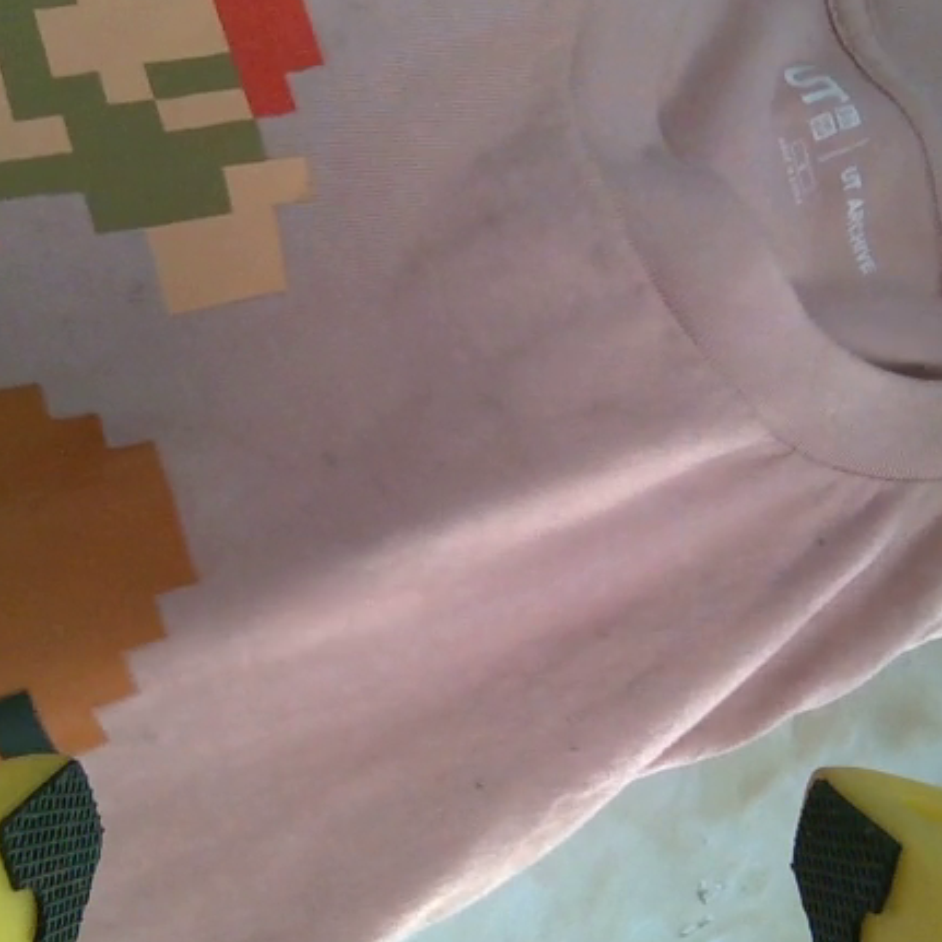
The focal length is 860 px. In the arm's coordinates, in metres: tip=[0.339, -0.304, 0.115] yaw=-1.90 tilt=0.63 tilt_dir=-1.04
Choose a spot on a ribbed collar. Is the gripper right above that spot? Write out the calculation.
Ribbed collar: pixel (781, 377)
Going straight down, the gripper lands at: (280, 682)
Offset right in the picture ≈ 0.110 m
Offset up in the picture ≈ 0.061 m
Picture right, in the arm's axes = (cos(yaw), sin(yaw)) = (cos(-1.90), sin(-1.90)) = (-0.323, -0.946)
Picture up, in the arm's axes = (-sin(yaw), cos(yaw)) = (0.946, -0.323)
Move = offset right × picture right + offset up × picture up = 0.110 × (-0.323, -0.946) + 0.061 × (0.946, -0.323) = (0.022, -0.124) m
Goal = tip + move = (0.339, -0.304) + (0.022, -0.124) = (0.361, -0.428) m
Length of the move = √(0.022² + (-0.124)²) = 0.126 m
Lined up (within 0.02 m)? 0.126 ≥ 0.02, so no
